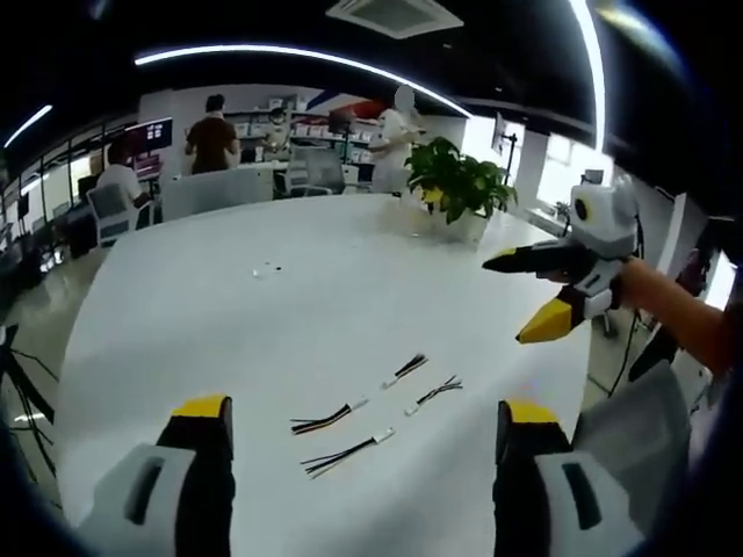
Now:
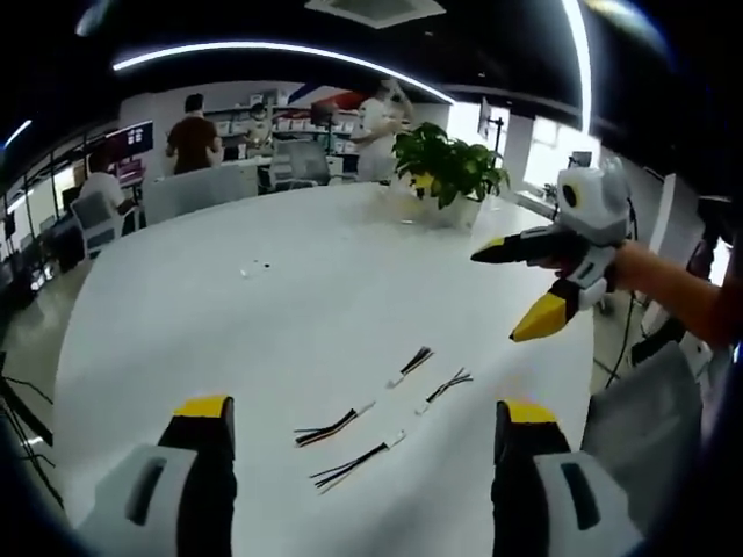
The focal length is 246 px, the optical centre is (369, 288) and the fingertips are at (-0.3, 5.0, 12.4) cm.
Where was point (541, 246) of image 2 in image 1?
[550, 259]
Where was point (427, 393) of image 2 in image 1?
[418, 396]
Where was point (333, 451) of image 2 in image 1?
[324, 441]
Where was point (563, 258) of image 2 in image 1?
[571, 272]
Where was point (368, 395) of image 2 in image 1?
[362, 393]
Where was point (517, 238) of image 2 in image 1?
[528, 249]
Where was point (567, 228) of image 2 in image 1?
[577, 242]
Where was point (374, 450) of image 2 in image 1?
[363, 443]
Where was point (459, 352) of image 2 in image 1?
[454, 359]
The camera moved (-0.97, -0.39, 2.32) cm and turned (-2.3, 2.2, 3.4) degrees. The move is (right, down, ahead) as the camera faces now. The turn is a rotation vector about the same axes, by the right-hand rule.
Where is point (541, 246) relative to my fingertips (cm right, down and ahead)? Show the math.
Match in image 1: (550, 259)
Lens distortion: too large to triangulate
Depth: about 22.0 cm
Right of the camera: about 19.2 cm
Down from the camera: about -4.7 cm
From the fingertips = (right, down, depth) - fingertips = (19.2, -4.7, 22.0) - (-0.3, 5.0, 12.4) = (19.5, -9.7, 9.6) cm
Between the fingers? no
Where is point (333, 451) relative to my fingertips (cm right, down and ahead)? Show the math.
Match in image 1: (324, 441)
Lens distortion: too large to triangulate
Depth: about 19.0 cm
Right of the camera: about -3.3 cm
Down from the camera: about 15.2 cm
From the fingertips = (right, down, depth) - fingertips = (-3.3, 15.2, 19.0) - (-0.3, 5.0, 12.4) = (-3.0, 10.2, 6.6) cm
Between the fingers? no
